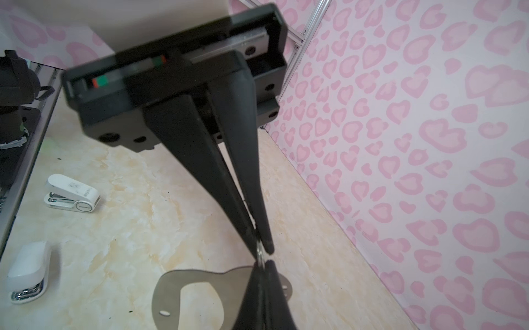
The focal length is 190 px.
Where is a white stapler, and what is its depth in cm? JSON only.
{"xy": [72, 195], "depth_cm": 28.2}
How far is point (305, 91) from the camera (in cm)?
80.4
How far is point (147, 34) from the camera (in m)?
0.08
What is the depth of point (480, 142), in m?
0.43
